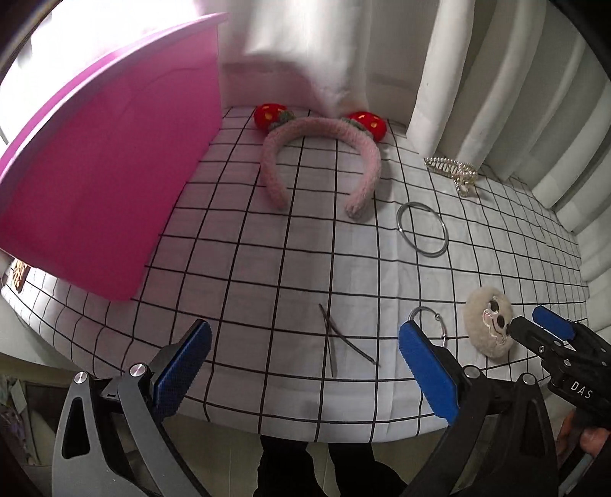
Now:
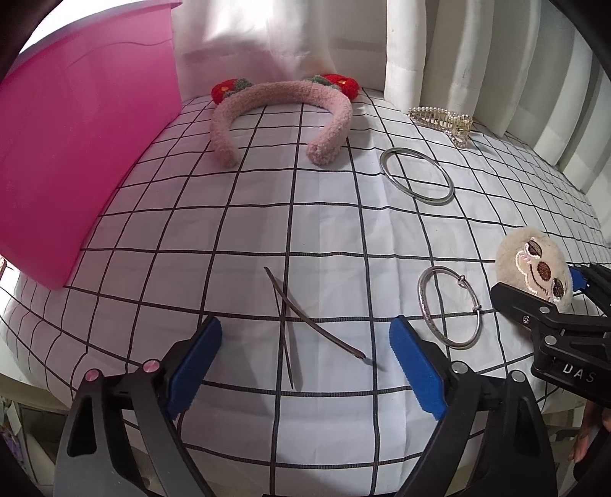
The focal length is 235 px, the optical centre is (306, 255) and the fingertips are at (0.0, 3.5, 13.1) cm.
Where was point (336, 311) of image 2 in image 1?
[358, 332]
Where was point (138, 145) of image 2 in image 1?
[188, 165]
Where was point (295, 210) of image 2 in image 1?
[335, 259]
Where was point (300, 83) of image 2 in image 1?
[337, 123]
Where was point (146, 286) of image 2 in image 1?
[224, 308]
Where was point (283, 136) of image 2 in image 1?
[322, 180]
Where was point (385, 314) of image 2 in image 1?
[387, 335]
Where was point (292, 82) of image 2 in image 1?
[330, 120]
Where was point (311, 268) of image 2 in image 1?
[344, 303]
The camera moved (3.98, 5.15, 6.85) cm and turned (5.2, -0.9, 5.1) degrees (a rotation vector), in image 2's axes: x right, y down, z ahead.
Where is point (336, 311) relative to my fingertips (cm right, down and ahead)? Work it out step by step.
In image 1: (358, 332)
Lens distortion: too large to triangulate
Depth by eye ≈ 12.1 cm
Right of the camera = (x - centre x) × depth / focal length = (336 - 306) × 12.1 / 235 = 1.5 cm
Down from the camera = (y - centre y) × depth / focal length = (311 - 255) × 12.1 / 235 = 2.9 cm
Offset = (right, down, depth) - fingertips = (1.5, 2.9, 12.1) - (0.0, 3.5, 13.1) = (1.5, -0.6, -1.0) cm
Is that point where the fingertips would close? yes
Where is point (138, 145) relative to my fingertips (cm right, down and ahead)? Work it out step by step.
In image 1: (188, 165)
Lens distortion: too large to triangulate
Depth by eye ≈ 19.4 cm
Right of the camera ≈ -19.0 cm
Down from the camera ≈ -12.5 cm
Offset = (right, down, depth) - fingertips = (-19.0, -12.5, 19.4) - (0.0, 3.5, 13.1) = (-19.0, -16.0, 6.3) cm
Is that point where the fingertips would close? no
